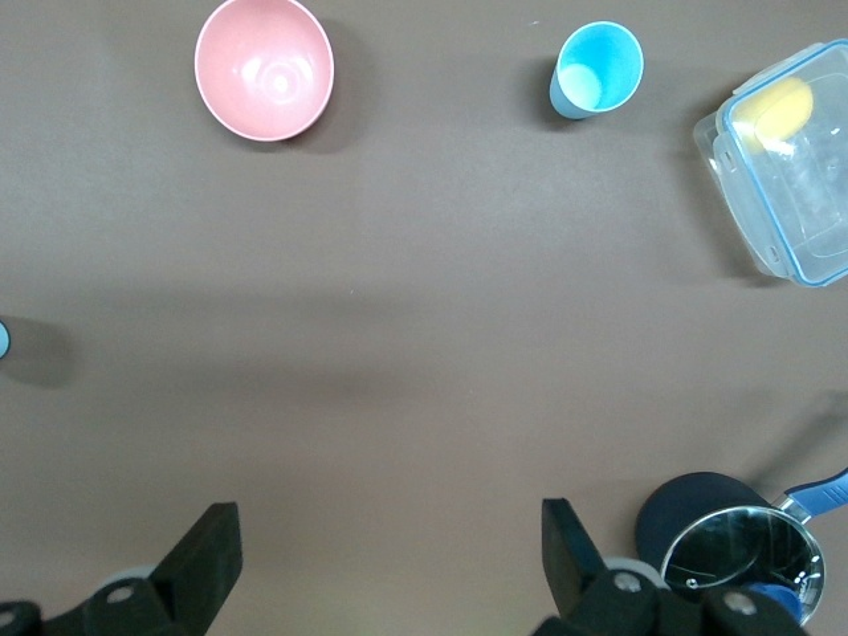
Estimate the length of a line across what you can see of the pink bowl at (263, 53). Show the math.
Actual span ≈ 13.4 cm
Opposite edges: (195, 70), (333, 70)
Apparent span = 333 - 195 = 138 px
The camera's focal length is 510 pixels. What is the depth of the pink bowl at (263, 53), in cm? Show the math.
Distance from the camera = focal length * actual span / apparent span = 510 * 13.4 / 138 = 49.5 cm
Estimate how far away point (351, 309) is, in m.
0.581
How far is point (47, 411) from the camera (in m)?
0.612
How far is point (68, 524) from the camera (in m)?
0.637
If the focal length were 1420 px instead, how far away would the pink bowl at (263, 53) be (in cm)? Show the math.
Distance from the camera = focal length * actual span / apparent span = 1420 * 13.4 / 138 = 137.9 cm
